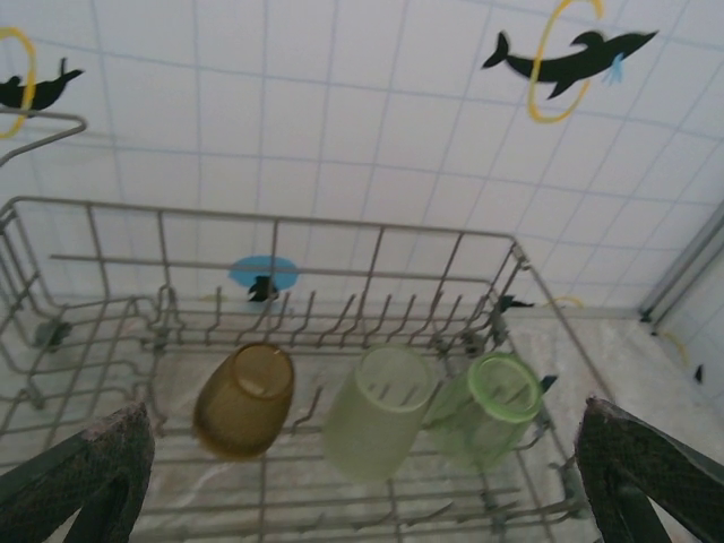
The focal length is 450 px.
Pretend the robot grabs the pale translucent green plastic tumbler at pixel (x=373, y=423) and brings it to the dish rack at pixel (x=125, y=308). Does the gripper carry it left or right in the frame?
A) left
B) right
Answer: A
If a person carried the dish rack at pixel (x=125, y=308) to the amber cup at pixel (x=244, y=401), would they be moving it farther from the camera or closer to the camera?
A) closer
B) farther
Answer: A
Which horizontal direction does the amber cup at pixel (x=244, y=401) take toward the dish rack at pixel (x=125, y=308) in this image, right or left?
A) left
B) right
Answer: A
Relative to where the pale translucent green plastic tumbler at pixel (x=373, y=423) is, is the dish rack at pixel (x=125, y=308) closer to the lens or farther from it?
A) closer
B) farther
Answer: B
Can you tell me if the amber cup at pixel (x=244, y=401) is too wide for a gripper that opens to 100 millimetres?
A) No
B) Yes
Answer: A
